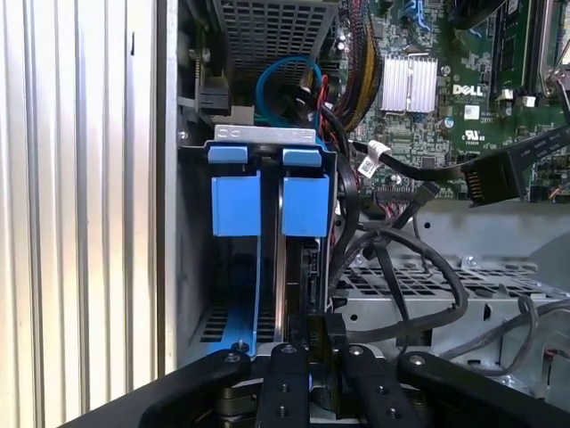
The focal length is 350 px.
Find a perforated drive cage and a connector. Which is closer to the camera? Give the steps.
Perforated drive cage: at (265, 31), depth ≈ 17.0 cm
Connector: at (493, 177), depth ≈ 10.5 cm
Comparison: 10.5 < 17.0
Answer: connector
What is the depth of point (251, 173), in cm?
15.7
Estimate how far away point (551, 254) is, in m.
0.263
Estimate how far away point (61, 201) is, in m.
0.296
